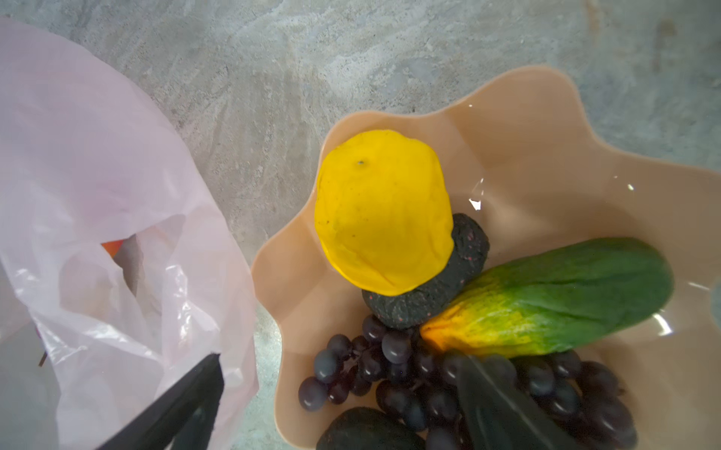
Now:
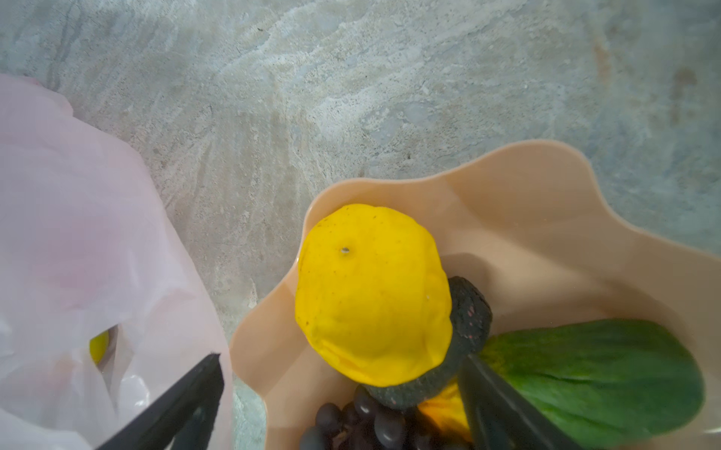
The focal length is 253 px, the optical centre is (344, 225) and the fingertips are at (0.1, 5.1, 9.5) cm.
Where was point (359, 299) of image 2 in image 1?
[374, 197]
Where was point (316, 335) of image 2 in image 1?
[336, 233]
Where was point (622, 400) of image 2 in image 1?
[602, 294]
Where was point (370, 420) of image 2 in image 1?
[378, 344]
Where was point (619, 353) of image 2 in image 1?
[600, 256]
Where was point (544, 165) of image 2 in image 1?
[536, 92]
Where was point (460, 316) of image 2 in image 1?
[460, 239]
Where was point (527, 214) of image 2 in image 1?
[522, 147]
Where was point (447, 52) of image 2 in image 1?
[449, 10]
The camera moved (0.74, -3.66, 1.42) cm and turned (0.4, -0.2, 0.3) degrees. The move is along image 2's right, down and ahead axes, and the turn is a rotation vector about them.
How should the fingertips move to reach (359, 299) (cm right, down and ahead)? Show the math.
Match in image 1: (374, 197)
Lens distortion: small
With the camera's turn undone = (374, 197) rotated by (-0.4, 0.2, -0.3) degrees = (375, 199)
Parallax in y = 199 − 299 = -100 px
Pixels from centre = 199 − 225 = -26 px
Depth = (focal length × move down − pixels from centre × move ahead) / parallax = (253 × (-3.66) − (-26) × 1.42) / (-100) = (-925.98 − (-36.92)) / (-100) = -889.06 / (-100) = 8.9 cm
Right of the camera ≈ 0.5 cm
Down from the camera ≈ 2.4 cm
From the fingertips = (right, down, depth) − fingertips = (0.5, 2.4, 8.9) − (0.1, 5.1, 9.5) = (0.4, -2.7, -0.6) cm
If I closed now, would that point be between the fingertips? no
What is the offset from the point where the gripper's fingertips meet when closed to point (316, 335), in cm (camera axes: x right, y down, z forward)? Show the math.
Match in image 1: (336, 233)
Lens distortion: small
With the camera's turn undone = (336, 233) rotated by (-0.4, 0.2, -0.3) degrees = (337, 235)
Parallax in y = 235 − 335 = -100 px
Pixels from centre = 235 − 225 = 10 px
Depth = (focal length × move down − pixels from centre × move ahead) / parallax = (253 × (-3.66) − 10 × 1.42) / (-100) = (-925.98 − 14.2) / (-100) = -940.18 / (-100) = 9.4 cm
Right of the camera ≈ -1.0 cm
Down from the camera ≈ 3.8 cm
From the fingertips = (right, down, depth) − fingertips = (-1.0, 3.8, 9.4) − (0.1, 5.1, 9.5) = (-1.1, -1.3, -0.1) cm
If I closed now, would that point be between the fingertips? maybe
